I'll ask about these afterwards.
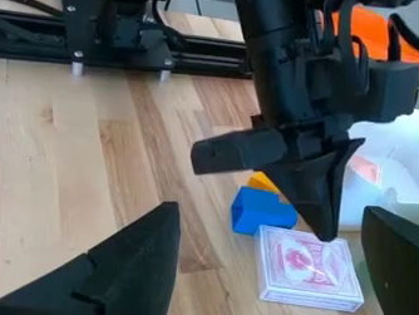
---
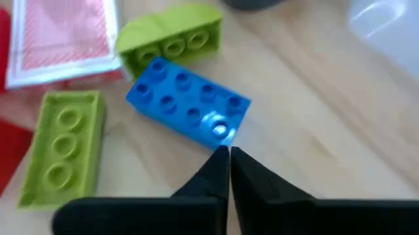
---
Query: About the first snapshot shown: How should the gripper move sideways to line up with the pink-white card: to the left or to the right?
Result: right
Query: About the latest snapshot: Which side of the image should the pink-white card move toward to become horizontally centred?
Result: right
